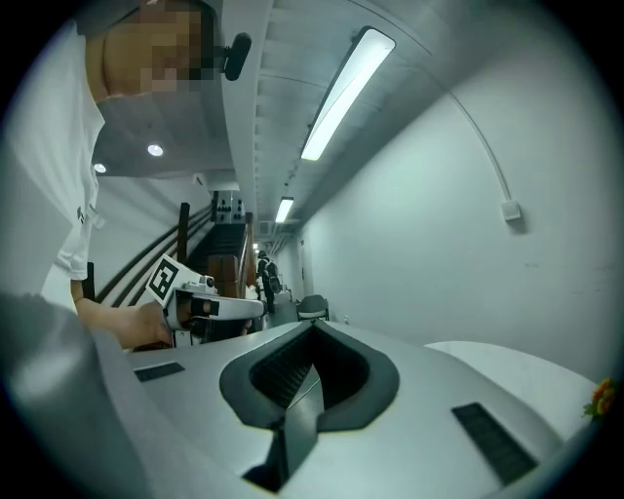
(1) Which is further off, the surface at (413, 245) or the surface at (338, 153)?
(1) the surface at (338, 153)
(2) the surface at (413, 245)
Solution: 1
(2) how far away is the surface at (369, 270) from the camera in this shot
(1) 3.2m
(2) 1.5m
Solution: 2
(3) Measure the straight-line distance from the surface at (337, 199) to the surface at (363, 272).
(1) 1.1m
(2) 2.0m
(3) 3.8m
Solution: 1
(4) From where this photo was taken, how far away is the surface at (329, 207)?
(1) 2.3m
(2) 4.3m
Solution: 1
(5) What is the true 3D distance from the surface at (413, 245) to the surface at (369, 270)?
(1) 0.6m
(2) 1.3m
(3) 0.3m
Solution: 1
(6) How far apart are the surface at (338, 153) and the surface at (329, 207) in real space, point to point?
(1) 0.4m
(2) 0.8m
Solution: 2
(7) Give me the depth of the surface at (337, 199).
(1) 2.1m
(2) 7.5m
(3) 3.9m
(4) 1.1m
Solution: 1
